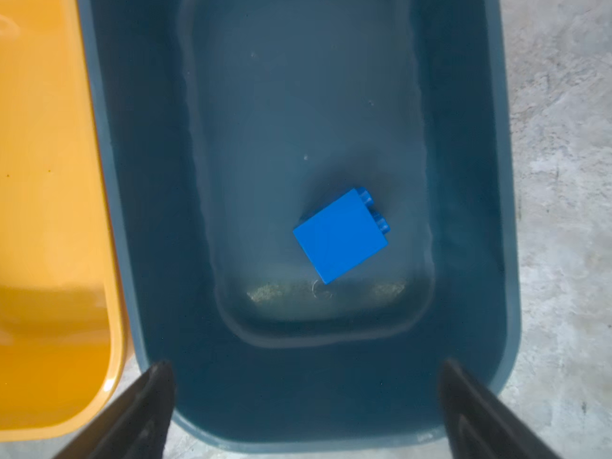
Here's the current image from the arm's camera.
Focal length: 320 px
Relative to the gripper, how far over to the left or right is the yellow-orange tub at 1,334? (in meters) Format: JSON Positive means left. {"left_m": 0.21}
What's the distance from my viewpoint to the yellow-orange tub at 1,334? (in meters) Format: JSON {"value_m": 0.21}
